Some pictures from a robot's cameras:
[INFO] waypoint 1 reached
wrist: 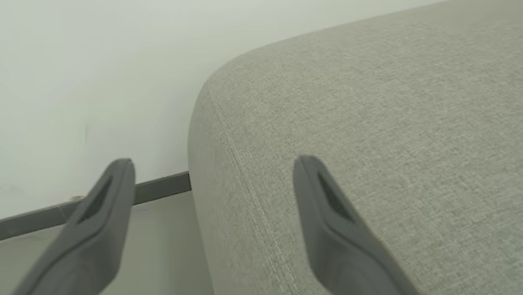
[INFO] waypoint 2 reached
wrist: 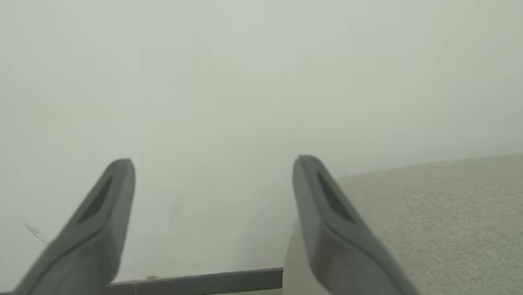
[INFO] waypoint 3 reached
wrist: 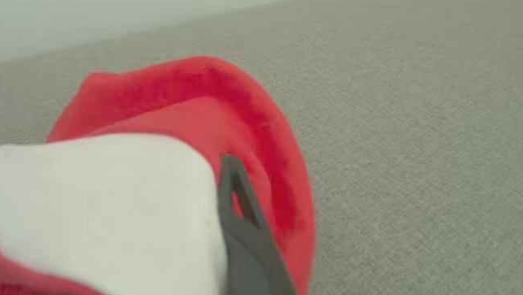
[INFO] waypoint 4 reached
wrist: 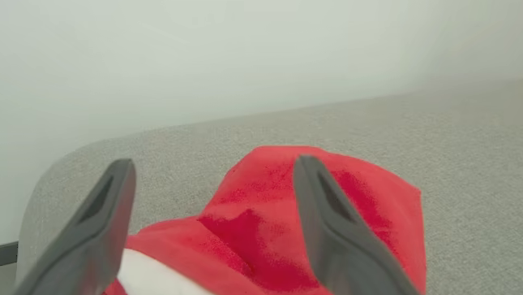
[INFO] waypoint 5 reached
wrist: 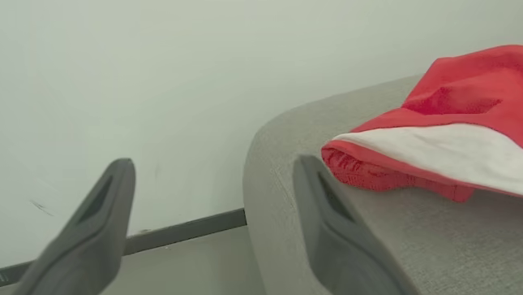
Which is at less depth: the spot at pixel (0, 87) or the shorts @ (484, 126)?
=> The shorts @ (484, 126)
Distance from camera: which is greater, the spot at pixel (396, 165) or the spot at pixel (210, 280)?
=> The spot at pixel (210, 280)
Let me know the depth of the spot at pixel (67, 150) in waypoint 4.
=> 63.7 centimeters
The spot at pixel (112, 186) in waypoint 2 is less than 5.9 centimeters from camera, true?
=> No
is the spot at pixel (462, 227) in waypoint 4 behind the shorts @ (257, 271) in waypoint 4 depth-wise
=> Yes
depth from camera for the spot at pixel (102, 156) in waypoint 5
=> 78.1 centimeters
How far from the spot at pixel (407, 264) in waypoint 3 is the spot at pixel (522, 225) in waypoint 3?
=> 8.0 centimeters
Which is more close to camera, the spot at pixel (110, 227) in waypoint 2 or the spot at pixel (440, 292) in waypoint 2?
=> The spot at pixel (110, 227) in waypoint 2
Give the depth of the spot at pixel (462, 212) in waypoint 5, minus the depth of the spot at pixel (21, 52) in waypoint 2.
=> -24.3 centimeters
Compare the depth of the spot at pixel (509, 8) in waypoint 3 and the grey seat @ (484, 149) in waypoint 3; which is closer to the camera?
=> The grey seat @ (484, 149) in waypoint 3
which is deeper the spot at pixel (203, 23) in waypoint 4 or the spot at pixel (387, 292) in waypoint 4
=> The spot at pixel (203, 23) in waypoint 4
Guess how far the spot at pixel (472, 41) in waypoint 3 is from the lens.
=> 41.1 centimeters
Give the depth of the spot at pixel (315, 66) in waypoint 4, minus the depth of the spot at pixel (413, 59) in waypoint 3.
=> 39.3 centimeters
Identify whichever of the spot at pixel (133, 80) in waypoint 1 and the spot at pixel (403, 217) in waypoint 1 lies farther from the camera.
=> The spot at pixel (133, 80) in waypoint 1
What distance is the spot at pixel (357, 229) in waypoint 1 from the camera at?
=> 8.7 centimeters
